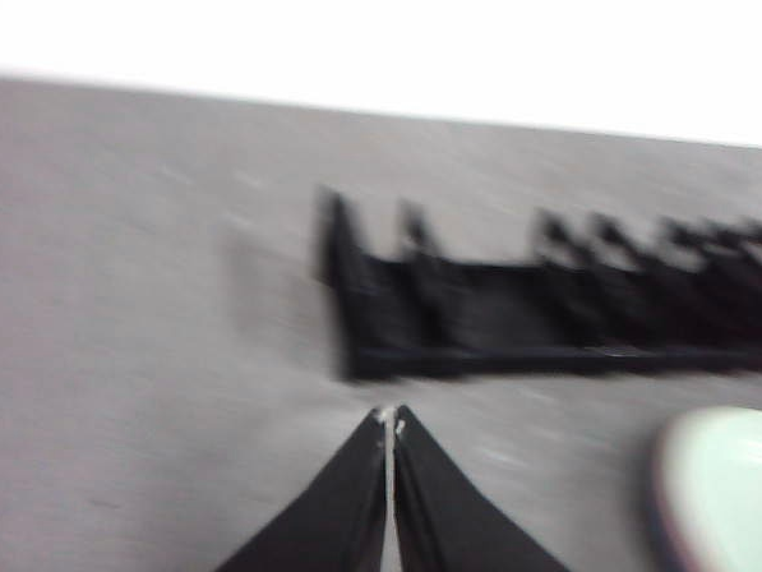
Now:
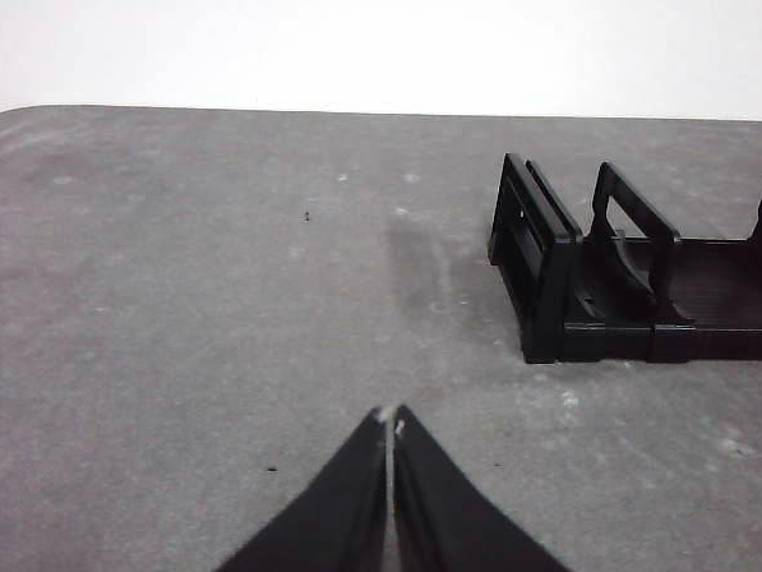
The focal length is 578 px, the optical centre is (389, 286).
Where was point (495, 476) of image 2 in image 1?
hidden
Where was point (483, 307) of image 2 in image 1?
[303, 327]
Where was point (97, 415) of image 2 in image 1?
out of view
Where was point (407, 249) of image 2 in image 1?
[239, 265]
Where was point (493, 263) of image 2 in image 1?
[318, 281]
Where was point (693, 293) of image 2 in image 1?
[479, 312]
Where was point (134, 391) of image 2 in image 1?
out of view
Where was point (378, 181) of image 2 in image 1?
[217, 185]
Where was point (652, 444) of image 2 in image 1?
hidden
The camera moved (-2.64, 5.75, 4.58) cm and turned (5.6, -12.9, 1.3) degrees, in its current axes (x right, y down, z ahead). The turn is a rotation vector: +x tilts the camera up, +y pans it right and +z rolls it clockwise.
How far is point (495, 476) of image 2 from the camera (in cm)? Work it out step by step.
Match in image 1: hidden, so can't triangulate
Depth by eye ≈ 25.6 cm
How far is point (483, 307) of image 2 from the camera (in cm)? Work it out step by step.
Match in image 1: (303, 327)
Lens distortion: small
Without the rotation = (303, 327) rotated by (-5.6, 12.9, -1.3) degrees = (435, 385)
Shift in y = 385 − 307 = 78 px
Pixels from centre = 385 − 286 = 99 px
Depth = (focal length × move down − pixels from centre × move ahead) / shift = (578 × 5.75 − 99 × 4.58) / 78 = (3323.5 − 453.42) / 78 = 2870.08 / 78 = 36.8 cm
